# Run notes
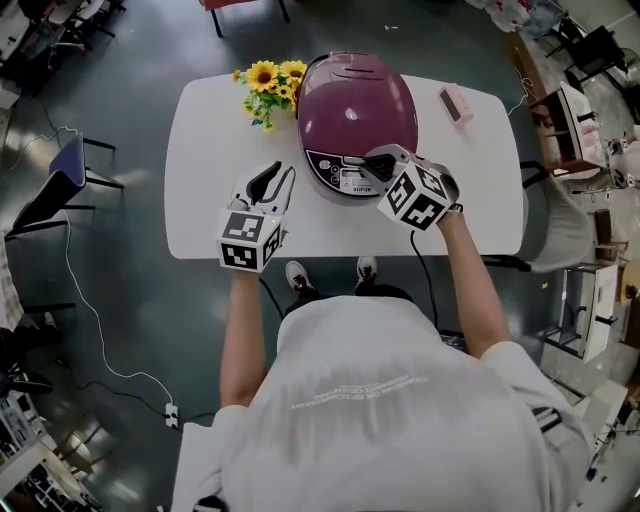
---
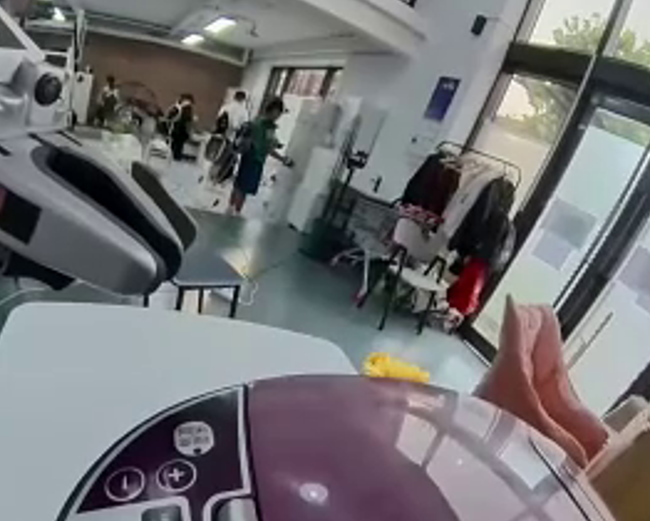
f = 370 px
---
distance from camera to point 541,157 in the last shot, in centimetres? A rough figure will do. 335cm.
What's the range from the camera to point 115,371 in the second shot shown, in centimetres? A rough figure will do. 44cm.
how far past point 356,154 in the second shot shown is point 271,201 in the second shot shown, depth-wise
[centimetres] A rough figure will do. 133cm.
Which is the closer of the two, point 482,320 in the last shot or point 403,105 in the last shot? Point 482,320 in the last shot.
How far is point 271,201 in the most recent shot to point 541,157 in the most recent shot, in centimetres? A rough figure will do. 342cm.
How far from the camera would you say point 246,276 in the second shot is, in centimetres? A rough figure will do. 307cm.
